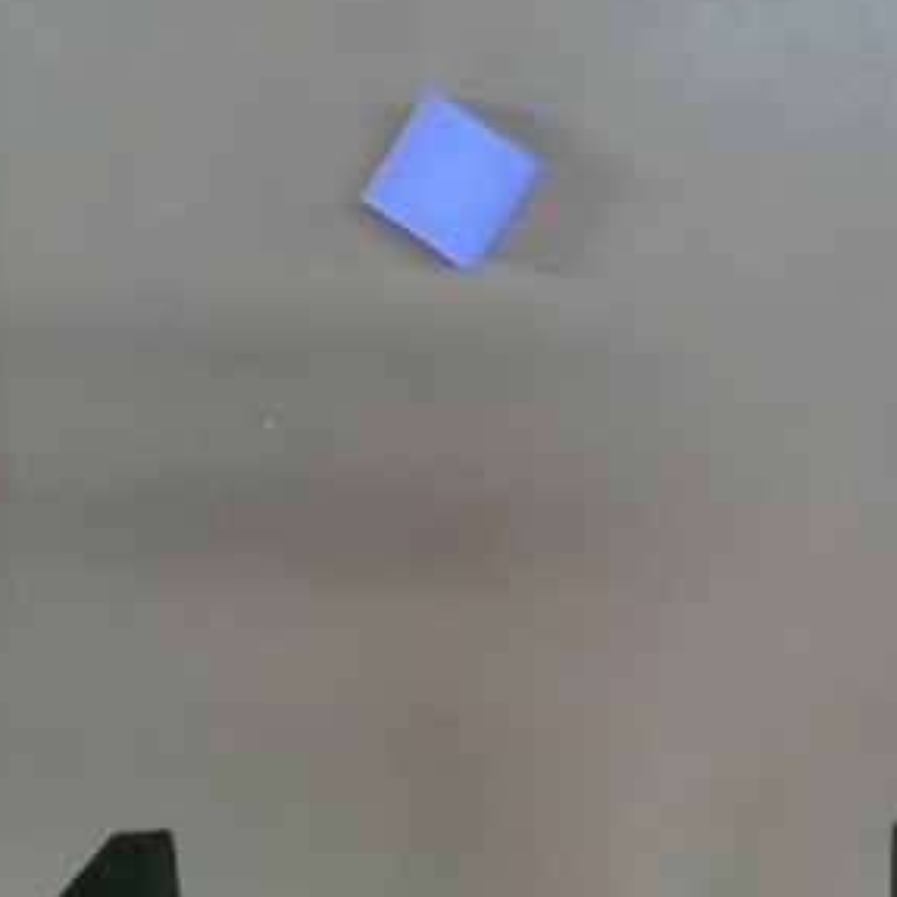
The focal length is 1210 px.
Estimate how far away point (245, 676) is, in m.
0.684
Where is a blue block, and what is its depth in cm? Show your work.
Location: (454, 182)
Endpoints: (394, 144), (507, 218)
Span in pixels = √((507 - 394)² + (218 - 144)²) = 135 px
Real span ≈ 6.2 cm
Depth = focal length · real span / span in pixels = 1210 · 6.2 / 135 = 55.6 cm
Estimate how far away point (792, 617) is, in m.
0.668
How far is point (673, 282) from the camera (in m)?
0.629
